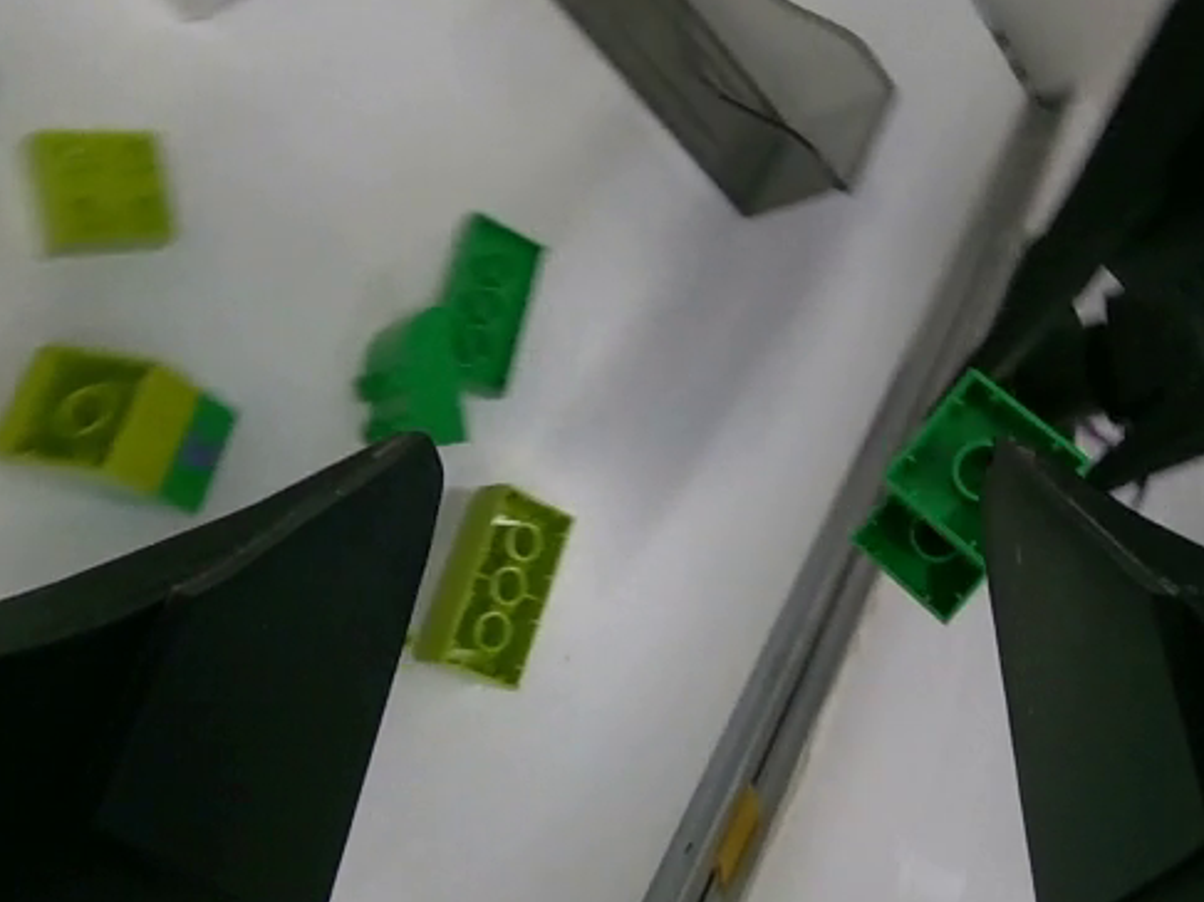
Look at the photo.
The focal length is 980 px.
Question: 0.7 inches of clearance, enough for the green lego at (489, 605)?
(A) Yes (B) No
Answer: B

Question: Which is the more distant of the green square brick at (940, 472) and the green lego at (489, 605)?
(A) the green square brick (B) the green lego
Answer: B

